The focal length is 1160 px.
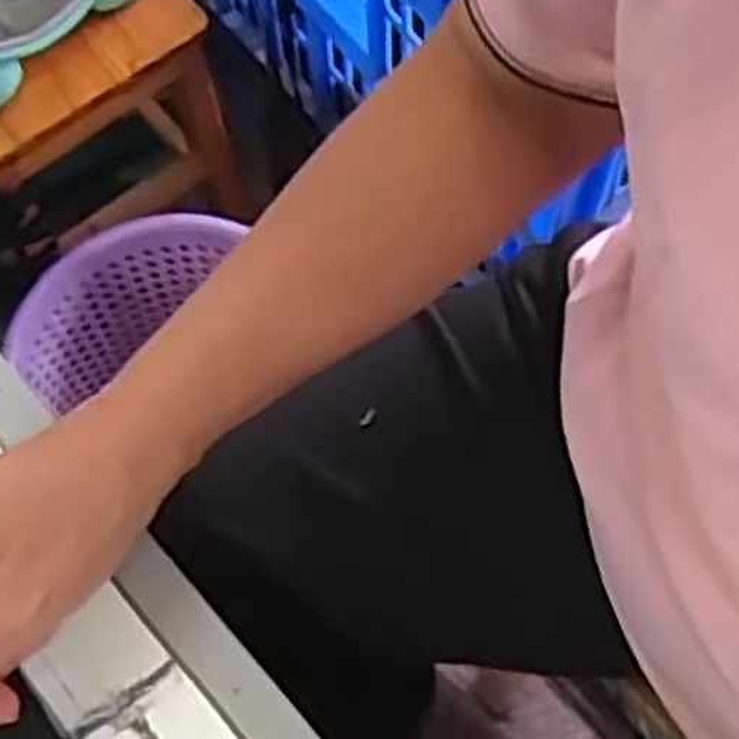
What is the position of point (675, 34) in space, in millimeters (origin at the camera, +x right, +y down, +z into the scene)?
(68, -75, 265)

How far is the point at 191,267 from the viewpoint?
1049 mm

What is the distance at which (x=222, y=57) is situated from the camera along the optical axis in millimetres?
1168

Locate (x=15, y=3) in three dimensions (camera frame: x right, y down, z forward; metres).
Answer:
(-0.258, -0.265, 0.835)

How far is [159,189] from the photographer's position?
1.049m

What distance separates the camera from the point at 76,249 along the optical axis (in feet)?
3.277

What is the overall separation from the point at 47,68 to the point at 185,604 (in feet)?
1.988

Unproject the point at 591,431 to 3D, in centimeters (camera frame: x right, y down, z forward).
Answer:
(8.7, 2.5, 46.2)

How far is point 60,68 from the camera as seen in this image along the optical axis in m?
0.890

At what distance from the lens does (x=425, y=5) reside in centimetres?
79.0

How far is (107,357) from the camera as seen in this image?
1.054m

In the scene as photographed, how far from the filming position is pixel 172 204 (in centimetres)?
105.9

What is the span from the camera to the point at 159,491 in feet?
1.247
